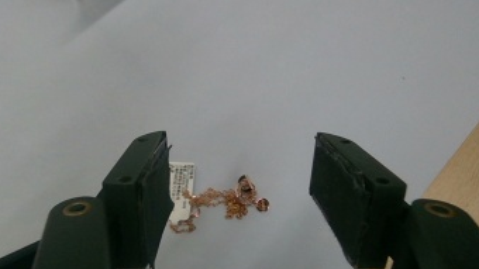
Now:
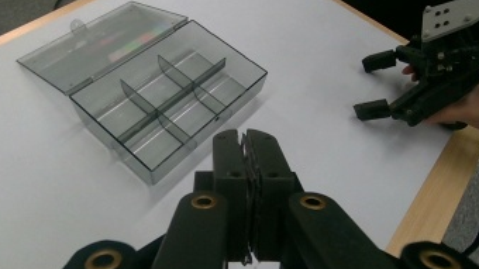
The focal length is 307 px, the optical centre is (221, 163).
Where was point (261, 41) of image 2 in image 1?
out of view
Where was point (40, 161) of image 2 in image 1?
out of view
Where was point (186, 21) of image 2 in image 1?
out of view
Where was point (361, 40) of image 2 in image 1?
out of view
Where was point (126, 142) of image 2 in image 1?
out of view
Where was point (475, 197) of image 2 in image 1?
out of view
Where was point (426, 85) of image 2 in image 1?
out of view
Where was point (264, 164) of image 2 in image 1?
on the gripper
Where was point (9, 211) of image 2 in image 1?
out of view
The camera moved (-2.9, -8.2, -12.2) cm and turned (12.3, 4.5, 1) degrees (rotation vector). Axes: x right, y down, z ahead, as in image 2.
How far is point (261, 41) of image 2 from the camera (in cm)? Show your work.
Same point in image 1: out of view, so can't triangulate
Depth by eye ≈ 44.7 cm
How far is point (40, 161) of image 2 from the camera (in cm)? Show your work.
Same point in image 1: out of view, so can't triangulate
Depth by eye ≈ 31.8 cm
